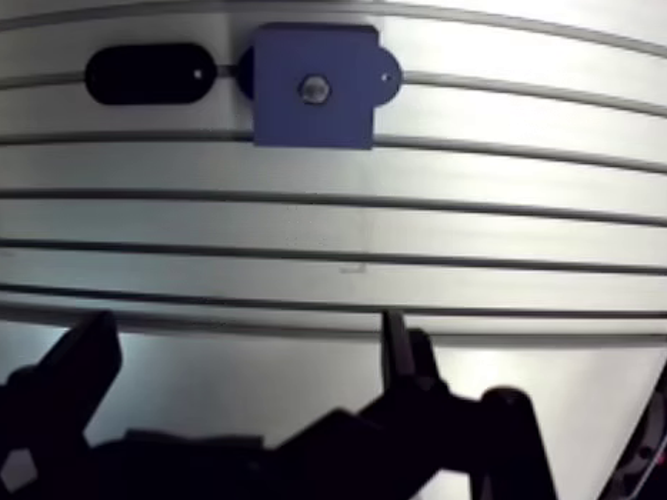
Going by depth from the camera, is the spot at pixel (533, 200) the nearer one relative to the spot at pixel (396, 355)?

No.

I'm wondering how far the spot at pixel (533, 200) is from the spot at pixel (647, 435). A rough figure will do.

The distance is about 339 millimeters.

Work out how far the spot at pixel (220, 390) is from the camera's viewpoint. A rough figure will do.

About 510 millimeters from the camera.

which one closer to camera, the spot at pixel (647, 435) or the spot at pixel (172, 142)?

The spot at pixel (172, 142) sits closer.

How far does the spot at pixel (663, 439) lie from the point of view of this shot? A rough figure will do.

I'd say 518 millimeters.

Estimate depth: the spot at pixel (479, 265). A rough figure will do.

I'd say 458 millimeters.

how far between the spot at pixel (663, 439) and the spot at pixel (172, 142)
A rough figure will do.

It's about 597 millimeters.

